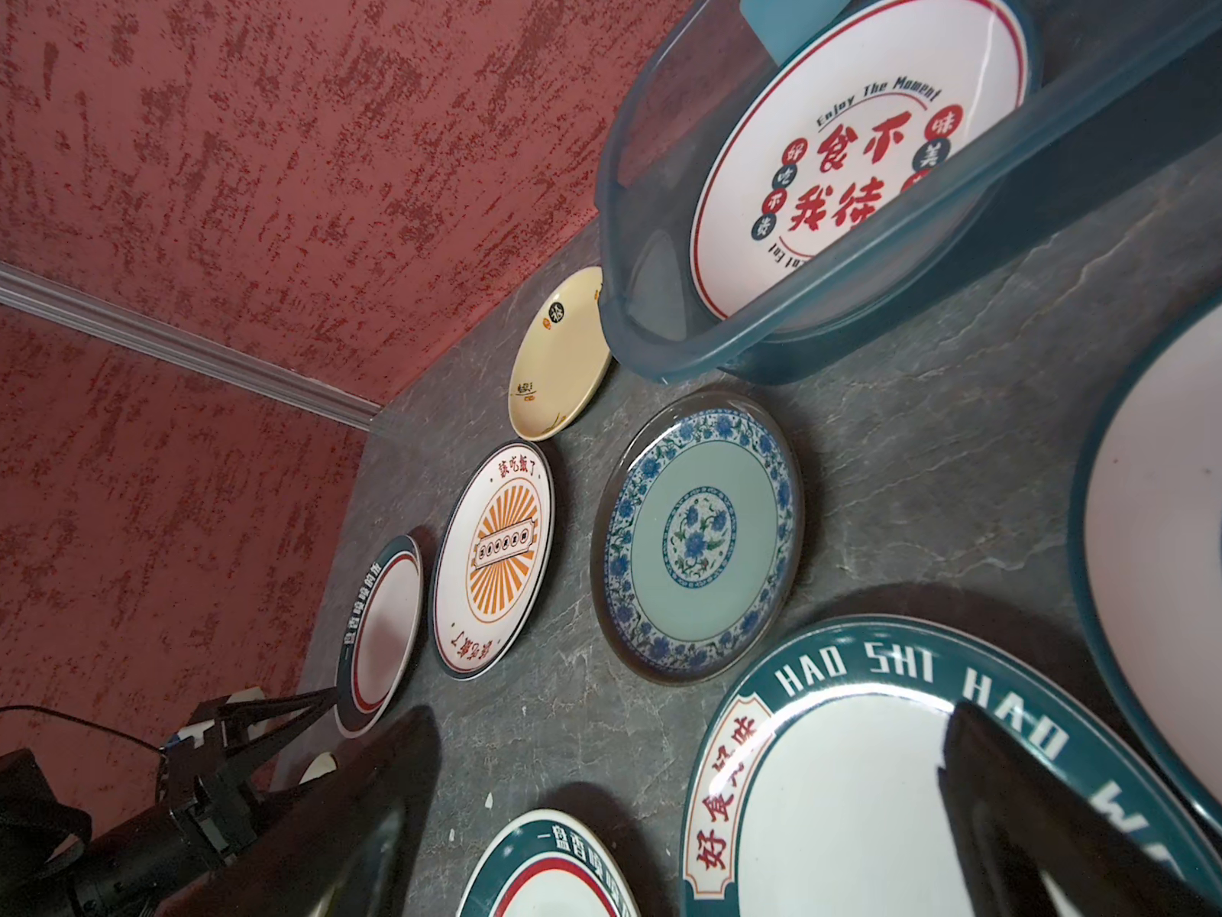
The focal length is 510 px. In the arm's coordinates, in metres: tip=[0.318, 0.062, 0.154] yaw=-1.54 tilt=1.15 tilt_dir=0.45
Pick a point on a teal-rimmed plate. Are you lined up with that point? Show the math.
Teal-rimmed plate: pixel (816, 829)
Going straight down, the gripper lands at: (941, 746)
Error right in the picture ≈ -0.052 m
Error up in the picture ≈ -0.025 m
Picture right, in the arm's axes = (cos(yaw), sin(yaw)) = (cos(-1.54), sin(-1.54)) = (0.031, -1.000)
Picture up, in the arm's axes = (-sin(yaw), cos(yaw)) = (1.000, 0.031)
Move = error right × picture right + error up × picture up = -0.052 × (0.031, -1.000) + (-0.025) × (1.000, 0.031) = (-0.027, 0.051) m
Goal = tip + move = (0.318, 0.062) + (-0.027, 0.051) = (0.291, 0.113) m
Distance to move = √((-0.027)² + 0.051²) = 0.058 m
Lined up (within 0.02 m)? 0.058 ≥ 0.02, so no
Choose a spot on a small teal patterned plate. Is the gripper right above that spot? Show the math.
Small teal patterned plate: pixel (699, 523)
Going straight down, the gripper lands at: (941, 746)
Error right in the picture ≈ -0.105 m
Error up in the picture ≈ 0.107 m
Picture right, in the arm's axes = (cos(yaw), sin(yaw)) = (cos(-1.54), sin(-1.54)) = (0.031, -1.000)
Picture up, in the arm's axes = (-sin(yaw), cos(yaw)) = (1.000, 0.031)
Move = error right × picture right + error up × picture up = -0.105 × (0.031, -1.000) + 0.107 × (1.000, 0.031) = (0.104, 0.108) m
Goal = tip + move = (0.318, 0.062) + (0.104, 0.108) = (0.422, 0.170) m
Distance to move = √(0.104² + 0.108²) = 0.150 m
Lined up (within 0.02 m)? 0.150 ≥ 0.02, so no
